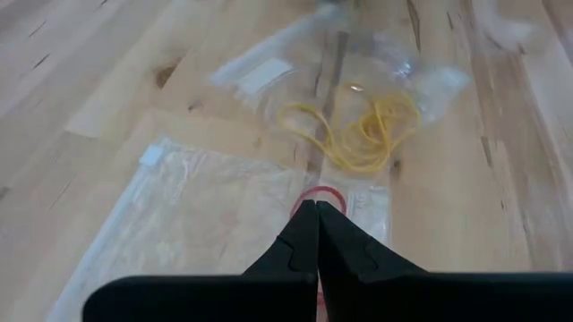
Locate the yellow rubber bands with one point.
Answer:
[358, 134]

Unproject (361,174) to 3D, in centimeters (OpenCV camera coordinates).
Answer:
(4.9, 0.8, 19.7)

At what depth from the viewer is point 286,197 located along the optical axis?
18.2 centimetres

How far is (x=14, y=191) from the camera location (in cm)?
16.4

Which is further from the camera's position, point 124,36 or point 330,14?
point 330,14

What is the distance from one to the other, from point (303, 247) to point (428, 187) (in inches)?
6.24

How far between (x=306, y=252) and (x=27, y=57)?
27.9 centimetres

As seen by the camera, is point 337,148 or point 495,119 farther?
point 495,119

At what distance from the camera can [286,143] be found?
204 mm

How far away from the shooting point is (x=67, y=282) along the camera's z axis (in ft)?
0.470

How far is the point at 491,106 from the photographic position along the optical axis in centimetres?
24.8

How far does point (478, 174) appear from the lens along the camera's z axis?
0.207 meters

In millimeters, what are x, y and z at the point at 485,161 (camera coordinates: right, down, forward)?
(147, -2, 215)

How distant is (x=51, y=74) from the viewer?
21.6 centimetres

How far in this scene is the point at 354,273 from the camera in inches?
2.37

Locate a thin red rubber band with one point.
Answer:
[317, 190]

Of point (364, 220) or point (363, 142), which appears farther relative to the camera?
point (363, 142)

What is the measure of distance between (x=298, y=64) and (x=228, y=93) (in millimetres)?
69

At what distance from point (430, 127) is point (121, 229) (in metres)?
0.225
